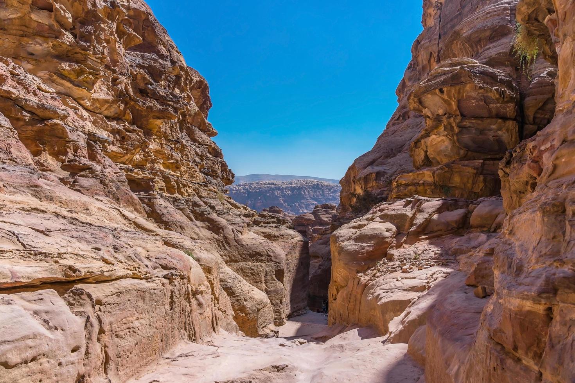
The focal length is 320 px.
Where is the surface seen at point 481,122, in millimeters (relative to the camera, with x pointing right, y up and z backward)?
(10393, 3715, -16891)

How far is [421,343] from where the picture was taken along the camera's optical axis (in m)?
5.12

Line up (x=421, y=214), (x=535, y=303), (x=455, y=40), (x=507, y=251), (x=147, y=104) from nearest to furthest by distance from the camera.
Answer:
(x=535, y=303)
(x=507, y=251)
(x=421, y=214)
(x=147, y=104)
(x=455, y=40)

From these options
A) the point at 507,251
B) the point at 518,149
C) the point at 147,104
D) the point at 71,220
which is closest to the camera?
the point at 507,251

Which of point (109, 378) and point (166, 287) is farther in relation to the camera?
point (166, 287)

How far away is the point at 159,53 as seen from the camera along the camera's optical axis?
23.1 m

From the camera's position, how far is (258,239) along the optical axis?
54.9ft

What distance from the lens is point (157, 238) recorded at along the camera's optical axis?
334 inches

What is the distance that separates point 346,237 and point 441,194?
27.2ft

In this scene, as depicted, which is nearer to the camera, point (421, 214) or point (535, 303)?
point (535, 303)

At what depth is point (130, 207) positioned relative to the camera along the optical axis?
10.2 m

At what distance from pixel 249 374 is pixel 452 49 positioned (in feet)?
99.1

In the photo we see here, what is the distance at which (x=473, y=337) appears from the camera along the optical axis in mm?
3607

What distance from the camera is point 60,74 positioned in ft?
43.5

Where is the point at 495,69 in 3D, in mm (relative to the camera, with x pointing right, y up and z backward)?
(11361, 6671, -17281)

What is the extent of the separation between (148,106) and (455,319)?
61.0 ft

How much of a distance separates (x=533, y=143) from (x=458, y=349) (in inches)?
143

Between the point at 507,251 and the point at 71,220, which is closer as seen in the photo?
the point at 507,251

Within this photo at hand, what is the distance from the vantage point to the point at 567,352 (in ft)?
6.88

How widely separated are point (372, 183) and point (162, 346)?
22522mm

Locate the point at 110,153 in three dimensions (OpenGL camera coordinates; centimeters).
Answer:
(-814, 178, -1455)

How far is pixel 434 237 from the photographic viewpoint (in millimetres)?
10820

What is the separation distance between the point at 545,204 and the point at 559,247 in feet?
1.64
